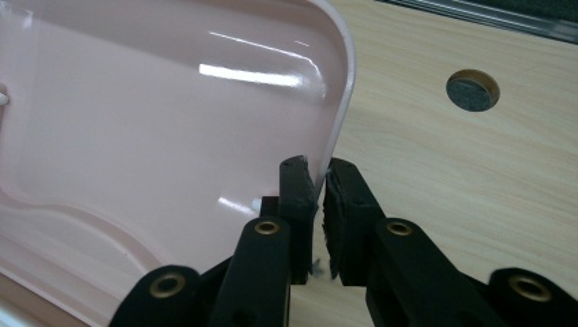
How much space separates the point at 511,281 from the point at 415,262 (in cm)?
1.8

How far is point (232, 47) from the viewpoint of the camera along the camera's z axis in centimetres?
16.4

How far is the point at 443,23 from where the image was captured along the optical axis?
316 mm

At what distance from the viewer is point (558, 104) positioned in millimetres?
273

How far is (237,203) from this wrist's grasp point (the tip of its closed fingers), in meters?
0.07

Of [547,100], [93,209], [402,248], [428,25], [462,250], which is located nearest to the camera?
[402,248]

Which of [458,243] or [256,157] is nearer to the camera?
[256,157]

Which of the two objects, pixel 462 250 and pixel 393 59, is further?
pixel 393 59

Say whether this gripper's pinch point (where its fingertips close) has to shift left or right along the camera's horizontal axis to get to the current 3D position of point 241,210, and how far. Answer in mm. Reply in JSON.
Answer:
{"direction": "left", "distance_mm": 35}

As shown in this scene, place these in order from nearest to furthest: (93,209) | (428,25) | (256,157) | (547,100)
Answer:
1. (256,157)
2. (93,209)
3. (547,100)
4. (428,25)

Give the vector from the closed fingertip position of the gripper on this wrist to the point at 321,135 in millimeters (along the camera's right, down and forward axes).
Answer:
(7, -20, 31)

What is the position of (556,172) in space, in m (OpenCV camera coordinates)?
(0.231, 0.008, 0.253)

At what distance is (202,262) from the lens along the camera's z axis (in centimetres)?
17.0

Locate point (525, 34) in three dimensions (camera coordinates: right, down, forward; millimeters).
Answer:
(242, -131, 301)

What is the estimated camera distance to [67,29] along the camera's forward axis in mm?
191

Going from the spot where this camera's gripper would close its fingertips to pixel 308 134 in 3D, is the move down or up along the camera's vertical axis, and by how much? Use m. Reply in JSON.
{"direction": "up", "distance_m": 0.021}

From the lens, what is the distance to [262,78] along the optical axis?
0.16 m

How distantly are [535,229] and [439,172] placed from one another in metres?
0.08

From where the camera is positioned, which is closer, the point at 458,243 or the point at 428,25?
the point at 458,243

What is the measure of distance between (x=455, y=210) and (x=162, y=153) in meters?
0.24

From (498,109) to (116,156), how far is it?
32.3 cm

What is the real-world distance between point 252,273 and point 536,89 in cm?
34.2

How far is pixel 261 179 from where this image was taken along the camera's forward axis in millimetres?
162

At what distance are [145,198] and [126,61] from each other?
8.6 cm

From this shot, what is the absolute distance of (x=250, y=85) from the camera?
16.4 cm

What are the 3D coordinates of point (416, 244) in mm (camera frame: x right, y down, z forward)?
(28, 18, 65)

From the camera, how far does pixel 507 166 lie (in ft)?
0.85
